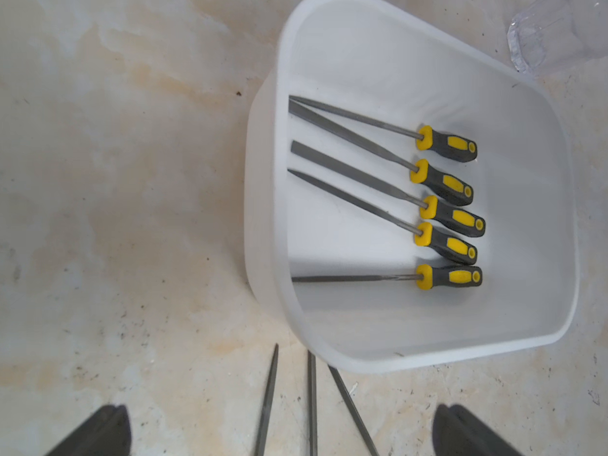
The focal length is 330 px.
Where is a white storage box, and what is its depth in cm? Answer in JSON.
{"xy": [363, 57], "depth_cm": 18.6}
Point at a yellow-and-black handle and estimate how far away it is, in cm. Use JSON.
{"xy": [454, 147], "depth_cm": 24.8}
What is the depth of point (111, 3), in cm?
16.2
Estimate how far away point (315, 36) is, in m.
0.161
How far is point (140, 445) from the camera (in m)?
0.153
